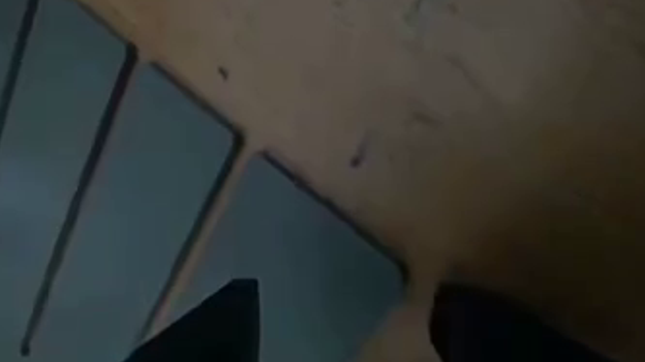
the surface at 644,266 depth from viewpoint: 9.0 centimetres
the surface at 347,122 distance to camera: 10.6 centimetres
the surface at 432,213 camera range: 10.2 centimetres
